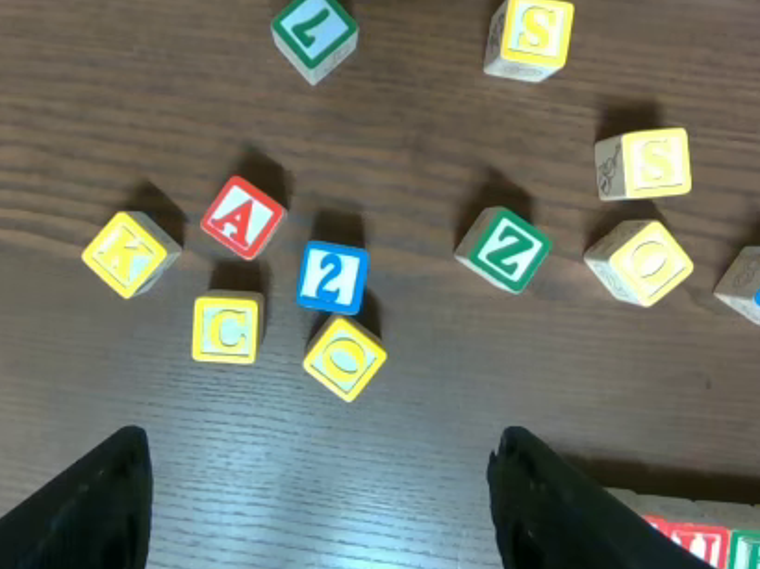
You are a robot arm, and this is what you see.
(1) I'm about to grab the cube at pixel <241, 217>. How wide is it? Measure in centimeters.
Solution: 3.1 cm
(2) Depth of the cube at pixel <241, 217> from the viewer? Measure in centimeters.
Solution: 27.8 cm
